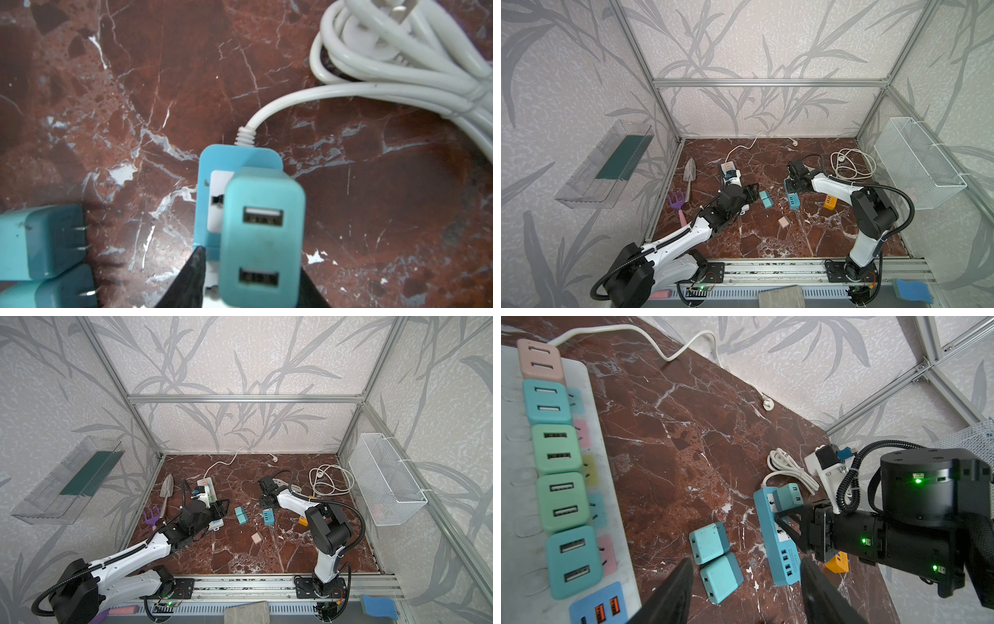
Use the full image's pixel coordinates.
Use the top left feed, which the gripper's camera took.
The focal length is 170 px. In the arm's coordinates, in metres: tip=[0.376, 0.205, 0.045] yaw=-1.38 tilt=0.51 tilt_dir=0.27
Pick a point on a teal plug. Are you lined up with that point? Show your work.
Teal plug: pixel (263, 234)
Going straight down, the gripper lands at: (243, 229)
Gap right in the picture ≈ 0.008 m
Gap up in the picture ≈ 0.026 m (measured parallel to the ground, though from here the point appears below the landing spot)
Picture right, in the arm's axes = (cos(yaw), sin(yaw)) = (cos(-1.38), sin(-1.38)) = (0.190, -0.982)
Picture up, in the arm's axes = (-sin(yaw), cos(yaw)) = (0.982, 0.190)
Move = gap right × picture right + gap up × picture up = 0.008 × (0.190, -0.982) + 0.026 × (0.982, 0.190) = (0.027, -0.003) m
Goal = tip + move = (0.376, 0.205) + (0.027, -0.003) = (0.403, 0.202) m
Distance to move = √(0.027² + (-0.003)²) = 0.027 m
Lined up (within 0.02 m)? 0.027 ≥ 0.02, so no
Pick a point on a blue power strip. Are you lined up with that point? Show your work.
Blue power strip: pixel (213, 165)
Going straight down, the gripper lands at: (243, 229)
Gap right in the picture ≈ -0.017 m
Gap up in the picture ≈ 0.045 m
Picture right, in the arm's axes = (cos(yaw), sin(yaw)) = (cos(-1.38), sin(-1.38)) = (0.190, -0.982)
Picture up, in the arm's axes = (-sin(yaw), cos(yaw)) = (0.982, 0.190)
Move = gap right × picture right + gap up × picture up = -0.017 × (0.190, -0.982) + 0.045 × (0.982, 0.190) = (0.041, 0.025) m
Goal = tip + move = (0.376, 0.205) + (0.041, 0.025) = (0.417, 0.230) m
Distance to move = √(0.041² + 0.025²) = 0.048 m
Lined up (within 0.02 m)? 0.048 ≥ 0.02, so no
